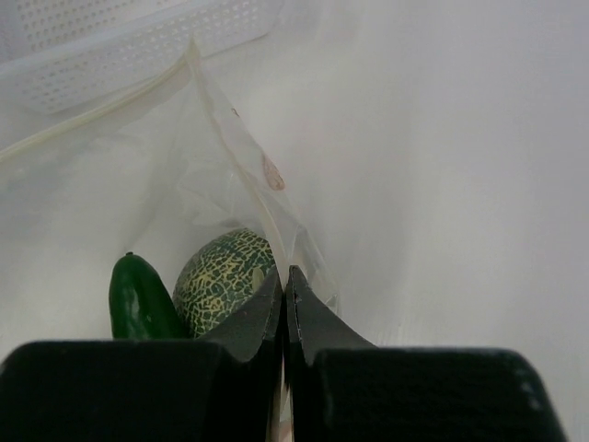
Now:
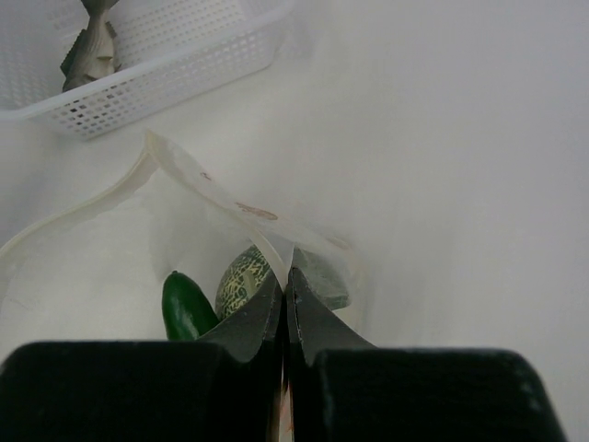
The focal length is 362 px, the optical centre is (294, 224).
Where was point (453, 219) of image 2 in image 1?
[470, 207]
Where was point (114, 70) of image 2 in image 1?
[83, 30]
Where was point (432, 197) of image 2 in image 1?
[448, 183]
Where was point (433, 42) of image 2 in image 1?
[443, 15]
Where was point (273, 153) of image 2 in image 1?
[277, 133]
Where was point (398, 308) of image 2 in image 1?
[417, 302]
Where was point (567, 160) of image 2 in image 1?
[580, 146]
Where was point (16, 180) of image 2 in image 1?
out of view
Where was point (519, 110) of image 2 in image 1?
[532, 93]
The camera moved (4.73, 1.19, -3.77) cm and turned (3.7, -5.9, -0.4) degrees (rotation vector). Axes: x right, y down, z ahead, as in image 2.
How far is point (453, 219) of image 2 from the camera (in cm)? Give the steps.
Same point in image 1: (470, 207)
Lens distortion: small
Corrected for the turn = (470, 207) rotated by (-3.7, 5.9, 0.4) degrees = (519, 232)
Shift in x = 519 − 453 = 66 px
Pixels from centre = 519 − 294 = 225 px
Depth = (focal length × move right − pixels from centre × move ahead) ÷ shift = (362 × 4.73 − 225 × (-3.77)) ÷ 66 = (1712.26 − (-848.25)) ÷ 66 = 2560.51 ÷ 66 = 38.8 cm
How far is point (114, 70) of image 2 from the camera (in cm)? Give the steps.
Same point in image 1: (83, 30)
Lens distortion: small
Corrected for the turn = (83, 30) rotated by (-3.7, 5.9, 0.4) degrees = (137, 67)
Shift in x = 137 − 114 = 23 px
Pixels from centre = 137 − 294 = -157 px
Depth = (focal length × move right − pixels from centre × move ahead) ÷ shift = (362 × 4.73 − (-157) × (-3.77)) ÷ 23 = (1712.26 − 591.89) ÷ 23 = 1120.37 ÷ 23 = 48.7 cm
